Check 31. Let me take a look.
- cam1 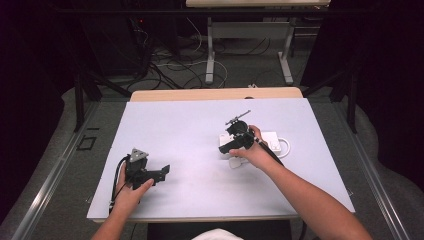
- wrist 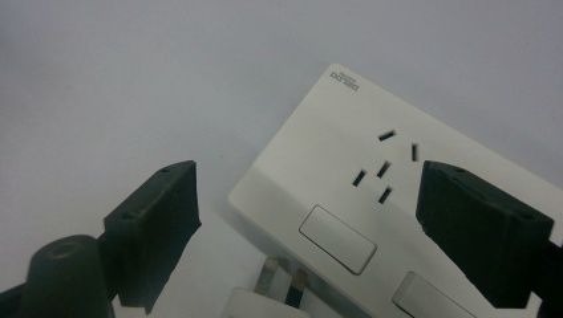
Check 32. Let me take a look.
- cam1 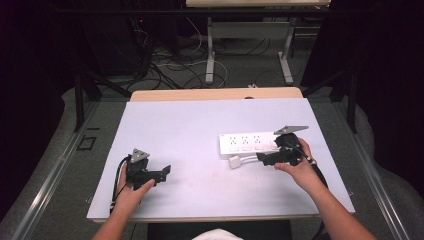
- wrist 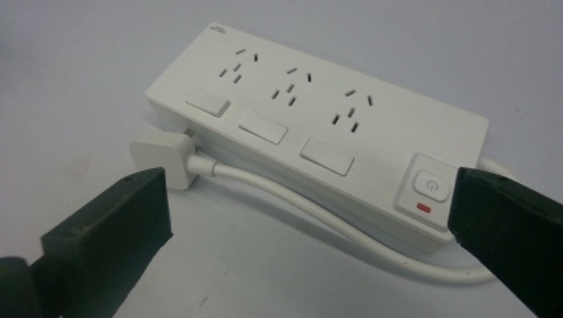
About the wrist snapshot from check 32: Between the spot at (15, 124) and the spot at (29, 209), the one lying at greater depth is the spot at (15, 124).
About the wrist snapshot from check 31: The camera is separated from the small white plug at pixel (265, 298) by 11.1 cm.
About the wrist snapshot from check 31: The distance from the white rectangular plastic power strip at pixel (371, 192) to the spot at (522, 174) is 6.1 cm.
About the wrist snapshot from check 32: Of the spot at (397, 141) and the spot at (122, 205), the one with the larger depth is the spot at (397, 141).
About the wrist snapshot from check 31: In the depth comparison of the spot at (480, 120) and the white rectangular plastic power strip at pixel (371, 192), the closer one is the white rectangular plastic power strip at pixel (371, 192).
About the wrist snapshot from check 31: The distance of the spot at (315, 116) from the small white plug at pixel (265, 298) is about 8.0 cm.
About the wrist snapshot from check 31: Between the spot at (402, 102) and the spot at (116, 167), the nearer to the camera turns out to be the spot at (402, 102).
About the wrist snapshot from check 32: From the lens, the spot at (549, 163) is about 18.3 cm away.
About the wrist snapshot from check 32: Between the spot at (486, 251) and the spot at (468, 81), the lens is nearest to the spot at (486, 251).
